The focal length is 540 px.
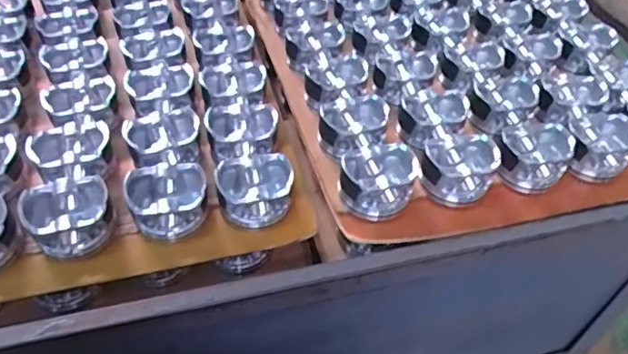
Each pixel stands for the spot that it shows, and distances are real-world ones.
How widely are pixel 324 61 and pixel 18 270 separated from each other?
43.5cm

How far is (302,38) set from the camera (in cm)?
76.8

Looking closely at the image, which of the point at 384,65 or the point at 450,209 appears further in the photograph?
the point at 384,65

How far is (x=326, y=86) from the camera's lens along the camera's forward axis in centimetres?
67.7

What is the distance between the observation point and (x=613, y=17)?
231.4cm

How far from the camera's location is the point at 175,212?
54.6 cm

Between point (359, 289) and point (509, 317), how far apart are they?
0.327 meters

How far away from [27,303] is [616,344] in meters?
1.231

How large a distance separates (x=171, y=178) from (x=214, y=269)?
11.1 centimetres

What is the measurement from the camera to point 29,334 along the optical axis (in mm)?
467

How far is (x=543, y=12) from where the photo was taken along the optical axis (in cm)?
80.6

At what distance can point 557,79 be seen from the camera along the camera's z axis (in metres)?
0.701

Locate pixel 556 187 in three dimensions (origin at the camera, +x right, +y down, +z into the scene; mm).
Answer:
(293, 13, 648)

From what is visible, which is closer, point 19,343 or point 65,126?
point 19,343

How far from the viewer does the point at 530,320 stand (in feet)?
2.674

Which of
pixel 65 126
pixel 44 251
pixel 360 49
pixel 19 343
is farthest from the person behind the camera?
pixel 360 49

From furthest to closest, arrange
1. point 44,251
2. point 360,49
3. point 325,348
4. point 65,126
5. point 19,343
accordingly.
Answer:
point 360,49 → point 325,348 → point 65,126 → point 44,251 → point 19,343

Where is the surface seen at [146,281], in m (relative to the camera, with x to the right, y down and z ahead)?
(-0.179, 0.112, 0.574)

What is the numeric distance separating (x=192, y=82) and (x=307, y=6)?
25.9 cm

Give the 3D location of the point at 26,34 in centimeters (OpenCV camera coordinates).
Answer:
(-40.0, -19.9, 74.9)

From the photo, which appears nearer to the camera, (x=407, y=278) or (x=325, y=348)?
(x=407, y=278)

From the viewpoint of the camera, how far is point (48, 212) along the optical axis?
1.818 ft

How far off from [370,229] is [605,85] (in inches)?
14.11
